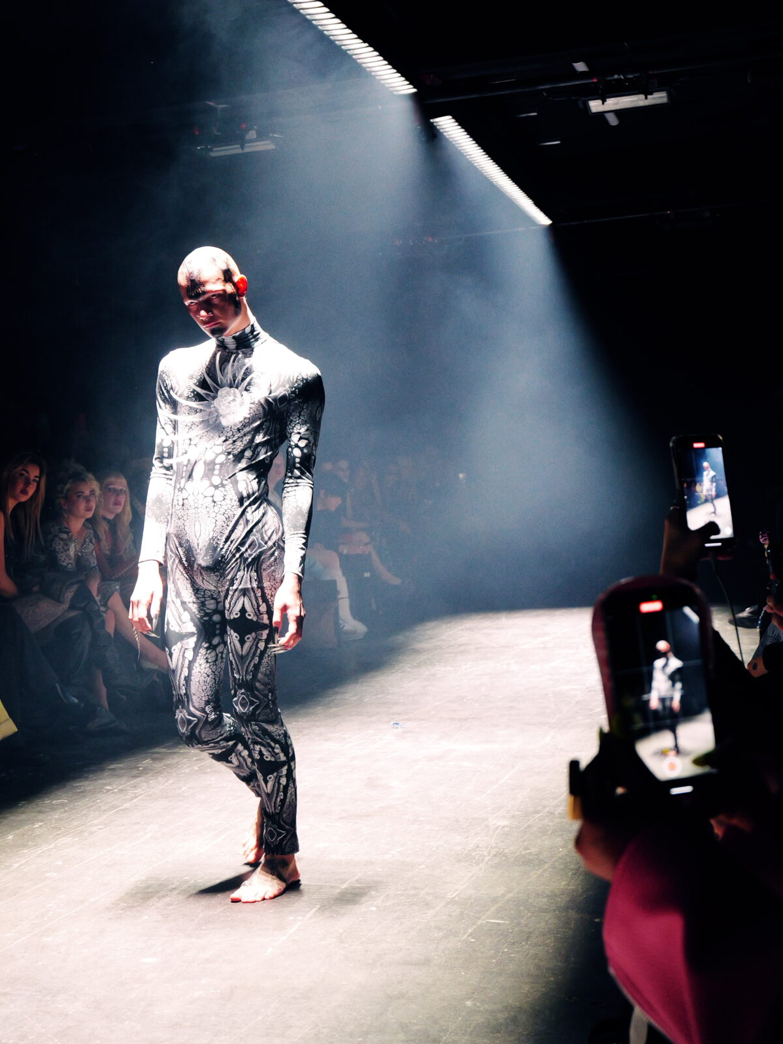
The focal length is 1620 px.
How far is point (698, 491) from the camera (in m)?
2.185
